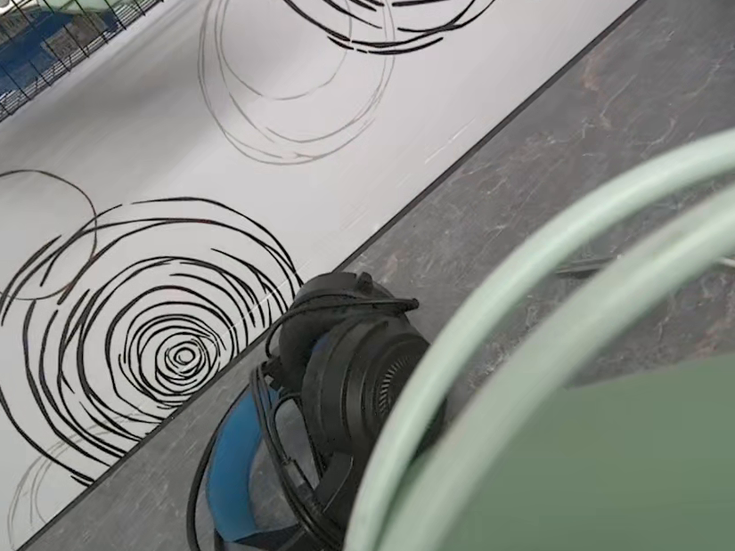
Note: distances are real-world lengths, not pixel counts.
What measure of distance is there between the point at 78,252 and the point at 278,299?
8.06 inches

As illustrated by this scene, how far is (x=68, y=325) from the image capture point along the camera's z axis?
585mm

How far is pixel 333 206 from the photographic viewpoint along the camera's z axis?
2.111 feet

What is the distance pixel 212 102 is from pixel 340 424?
0.332 m

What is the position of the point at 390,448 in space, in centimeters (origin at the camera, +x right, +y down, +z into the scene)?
(0.3, 2.4, 9.0)

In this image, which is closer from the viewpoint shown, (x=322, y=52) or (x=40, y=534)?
(x=322, y=52)

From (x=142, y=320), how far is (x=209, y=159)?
17.1 cm

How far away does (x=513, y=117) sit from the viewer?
0.665 meters

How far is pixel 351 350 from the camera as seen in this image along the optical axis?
378 millimetres

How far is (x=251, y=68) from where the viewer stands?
0.561m

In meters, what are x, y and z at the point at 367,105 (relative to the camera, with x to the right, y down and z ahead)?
(0.000, -0.166, 0.617)

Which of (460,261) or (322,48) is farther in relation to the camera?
(322,48)

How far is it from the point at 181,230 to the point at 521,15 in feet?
1.378

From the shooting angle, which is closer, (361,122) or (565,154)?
(565,154)

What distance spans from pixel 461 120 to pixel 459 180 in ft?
0.277

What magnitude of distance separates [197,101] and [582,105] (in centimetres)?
37.4

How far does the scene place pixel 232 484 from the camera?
45.8cm

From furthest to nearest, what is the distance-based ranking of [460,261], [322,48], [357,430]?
[322,48] > [460,261] > [357,430]

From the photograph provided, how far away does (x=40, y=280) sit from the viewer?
561 millimetres

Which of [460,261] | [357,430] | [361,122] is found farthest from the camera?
[361,122]

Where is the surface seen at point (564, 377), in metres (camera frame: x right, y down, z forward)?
(0.023, 0.011, 0.069)

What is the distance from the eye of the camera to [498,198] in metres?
0.565

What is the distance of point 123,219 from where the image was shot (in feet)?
1.867
